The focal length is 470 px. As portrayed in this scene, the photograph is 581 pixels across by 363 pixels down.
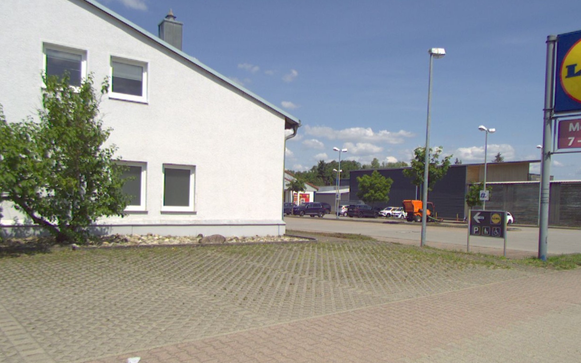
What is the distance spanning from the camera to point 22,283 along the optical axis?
260 inches

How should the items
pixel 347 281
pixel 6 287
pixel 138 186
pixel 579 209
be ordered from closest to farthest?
pixel 6 287
pixel 347 281
pixel 138 186
pixel 579 209

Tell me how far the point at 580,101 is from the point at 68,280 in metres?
12.1

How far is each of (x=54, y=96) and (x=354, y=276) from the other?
6534mm

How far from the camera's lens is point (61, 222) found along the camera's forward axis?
9969mm

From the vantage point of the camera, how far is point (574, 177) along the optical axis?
5541cm

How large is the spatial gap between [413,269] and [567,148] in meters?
5.76

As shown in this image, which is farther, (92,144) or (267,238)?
(267,238)

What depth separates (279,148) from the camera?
52.4 feet

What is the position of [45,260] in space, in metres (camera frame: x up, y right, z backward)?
(-1.38, -4.47, -8.44)

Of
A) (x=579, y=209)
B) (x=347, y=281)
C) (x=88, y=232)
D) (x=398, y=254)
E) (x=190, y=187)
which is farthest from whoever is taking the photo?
(x=579, y=209)

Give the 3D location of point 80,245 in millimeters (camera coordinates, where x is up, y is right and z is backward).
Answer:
(-1359, -4656, -10279)

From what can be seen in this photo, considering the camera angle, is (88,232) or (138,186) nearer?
(88,232)

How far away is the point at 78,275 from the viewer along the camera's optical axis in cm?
736

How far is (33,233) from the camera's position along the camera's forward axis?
1159 cm

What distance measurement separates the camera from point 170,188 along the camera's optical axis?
14.0 metres

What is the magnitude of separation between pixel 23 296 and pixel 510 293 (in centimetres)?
714

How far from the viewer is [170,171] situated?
14027 millimetres

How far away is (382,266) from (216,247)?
13.1ft

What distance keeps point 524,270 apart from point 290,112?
350 inches

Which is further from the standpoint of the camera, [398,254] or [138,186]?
[138,186]

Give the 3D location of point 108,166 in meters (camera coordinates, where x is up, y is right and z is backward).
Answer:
(0.39, -4.93, -12.69)

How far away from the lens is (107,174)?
1125 cm
